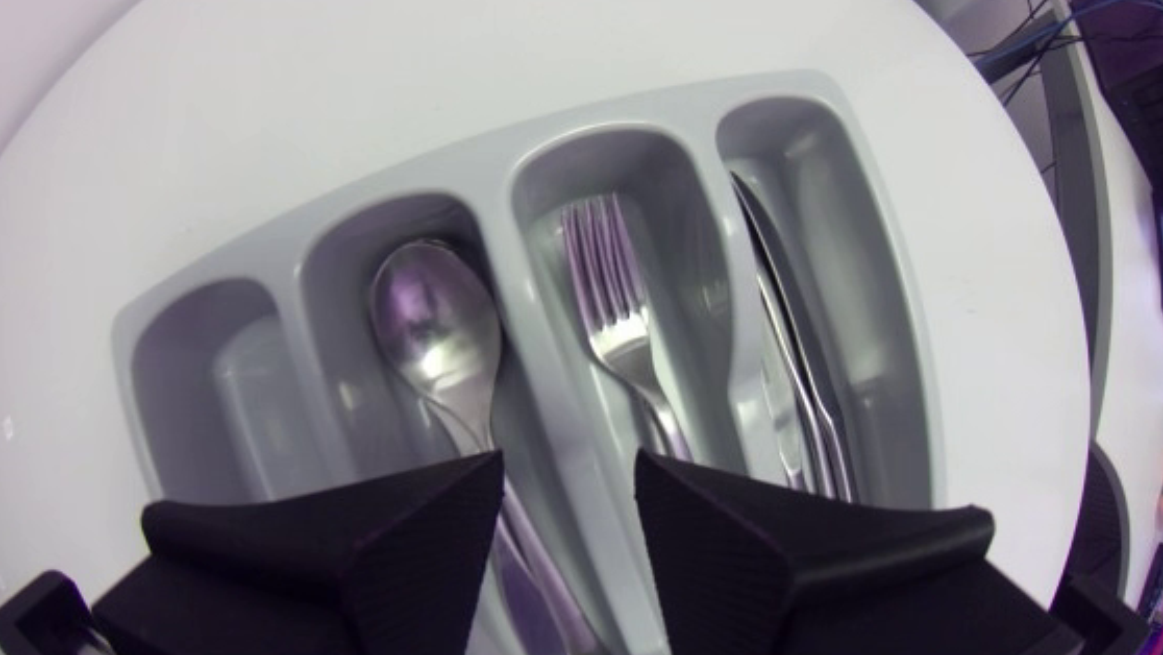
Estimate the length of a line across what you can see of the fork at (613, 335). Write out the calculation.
Actual size ≈ 2.3 cm
Endpoints: (588, 343), (649, 326)
Size in the image = √((649 - 588)² + (343 - 326)²) = 63 px
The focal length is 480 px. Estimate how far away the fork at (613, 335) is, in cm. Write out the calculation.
Depth = focal length · actual size / size in the image = 480 · 2.3 / 63 = 17.5 cm
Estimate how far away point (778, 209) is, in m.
0.188
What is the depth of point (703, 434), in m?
0.182
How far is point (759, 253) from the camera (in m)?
0.187
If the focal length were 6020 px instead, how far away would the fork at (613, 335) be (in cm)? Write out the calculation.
Depth = focal length · actual size / size in the image = 6020 · 2.3 / 63 = 219.8 cm
